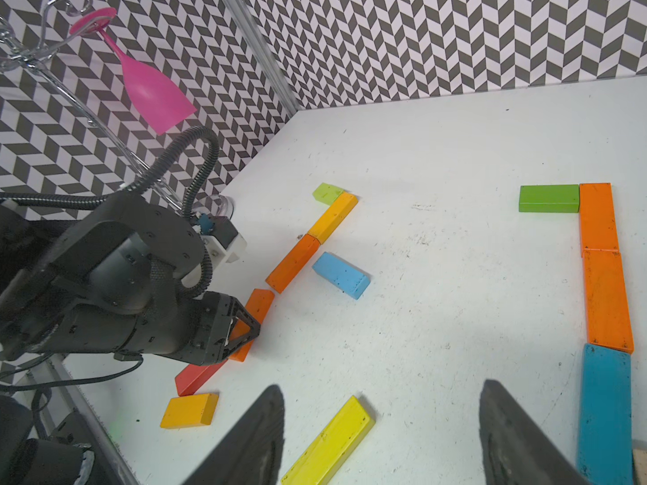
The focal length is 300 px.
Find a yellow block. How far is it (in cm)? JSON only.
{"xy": [333, 441], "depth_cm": 26.2}
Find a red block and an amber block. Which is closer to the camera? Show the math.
Red block: at (198, 376), depth: about 35.8 cm
Amber block: at (333, 217), depth: about 45.7 cm
Compare the depths: 35.8 < 45.7
Closer: red block
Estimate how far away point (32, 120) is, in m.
0.509
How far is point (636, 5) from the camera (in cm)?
39.4
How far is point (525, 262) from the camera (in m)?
0.316
